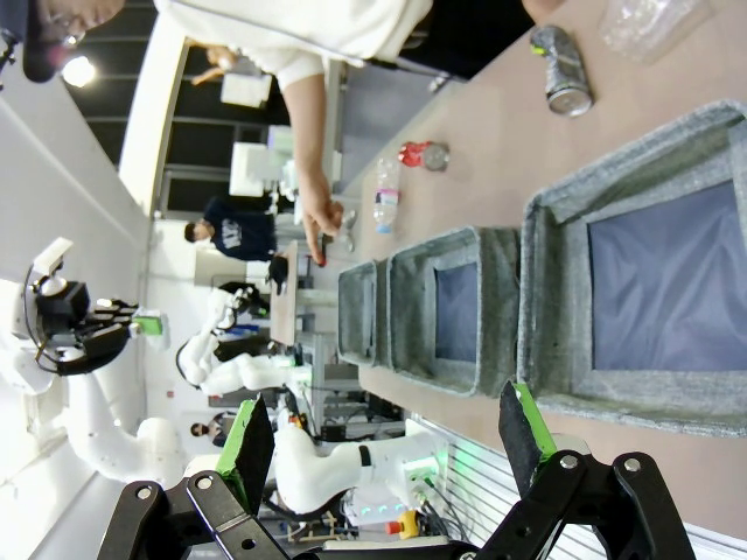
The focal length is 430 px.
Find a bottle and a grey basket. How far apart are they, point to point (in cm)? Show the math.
Bottle: pixel (388, 168), depth ≈ 94.2 cm
Grey basket: pixel (488, 247), depth ≈ 51.5 cm
Gap in the image plane ≈ 25.0 cm
Depth gap = 94.2 - 51.5 = 42.7 cm
Total distance = sqrt(gap in the image plane^2 + depth gap^2) = sqrt(25.0^2 + 42.7^2) = 49.5 cm
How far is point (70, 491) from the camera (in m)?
2.305
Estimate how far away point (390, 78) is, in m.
3.558
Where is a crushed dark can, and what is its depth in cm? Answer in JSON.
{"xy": [566, 90], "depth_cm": 40.0}
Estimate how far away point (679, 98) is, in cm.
29.9
